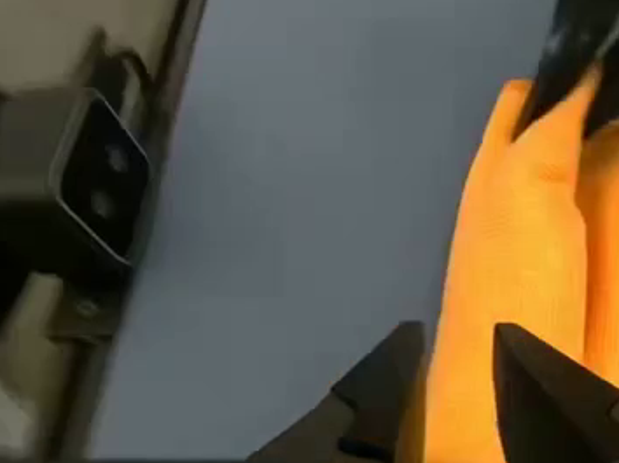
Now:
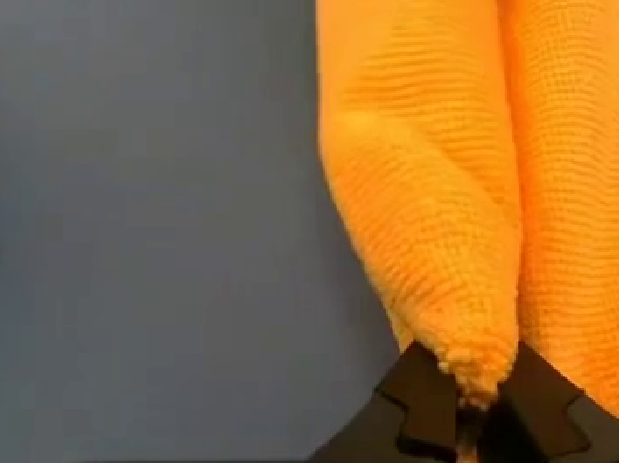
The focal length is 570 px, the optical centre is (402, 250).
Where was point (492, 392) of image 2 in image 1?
on the gripper
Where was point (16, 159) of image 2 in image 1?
[229, 175]
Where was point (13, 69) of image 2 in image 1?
[241, 98]
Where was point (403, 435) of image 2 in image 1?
on the gripper
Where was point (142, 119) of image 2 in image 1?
[331, 177]
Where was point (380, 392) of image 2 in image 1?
on the gripper
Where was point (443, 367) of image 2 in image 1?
on the gripper
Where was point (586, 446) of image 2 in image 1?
on the gripper
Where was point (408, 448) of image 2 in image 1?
on the gripper
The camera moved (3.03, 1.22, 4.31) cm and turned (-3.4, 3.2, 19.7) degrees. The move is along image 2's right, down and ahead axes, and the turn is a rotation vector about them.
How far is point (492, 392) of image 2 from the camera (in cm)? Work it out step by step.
In image 1: it moves with the camera, so can't triangulate
Depth by eye ≈ 7.9 cm
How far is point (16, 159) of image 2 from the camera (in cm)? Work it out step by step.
In image 1: (229, 175)
Lens distortion: small
Without the rotation = (229, 175) rotated by (3.4, -3.2, -19.7) degrees = (171, 209)
Disparity in x = 171 - 16 = 155 px
Pixels from centre = 171 - 402 = -231 px
Depth = (focal length × move right - pixels from centre × move ahead) / disparity = (570 × 3.03 - (-231) × 4.31) / 155 = (1727.1 - (-995.61)) / 155 = 2722.71 / 155 = 17.6 cm
